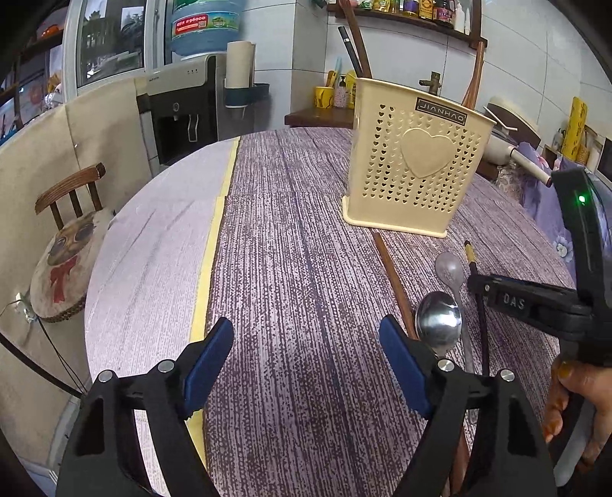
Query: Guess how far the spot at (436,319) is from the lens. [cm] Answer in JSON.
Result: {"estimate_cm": 14.6}
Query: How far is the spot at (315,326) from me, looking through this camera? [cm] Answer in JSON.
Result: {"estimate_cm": 16.2}
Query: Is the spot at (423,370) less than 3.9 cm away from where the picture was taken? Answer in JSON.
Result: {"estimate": false}
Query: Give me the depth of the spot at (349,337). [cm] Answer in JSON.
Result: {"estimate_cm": 15.6}
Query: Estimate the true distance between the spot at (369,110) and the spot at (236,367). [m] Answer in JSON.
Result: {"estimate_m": 0.219}
